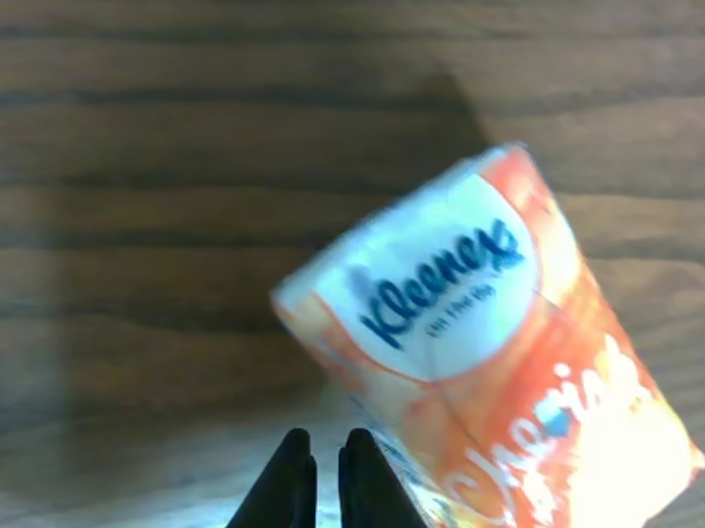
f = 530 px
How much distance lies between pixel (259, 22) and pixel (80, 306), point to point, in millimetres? Somewhere around 68 mm.
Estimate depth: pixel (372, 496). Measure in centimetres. It's 6.8 cm away.
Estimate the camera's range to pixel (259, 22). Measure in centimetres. It's about 11.0 cm away.
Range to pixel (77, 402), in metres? Looks like 0.103 m.
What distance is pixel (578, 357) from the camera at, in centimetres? The camera is 8.4 cm from pixel (578, 357).
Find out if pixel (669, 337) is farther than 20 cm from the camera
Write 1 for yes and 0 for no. 0
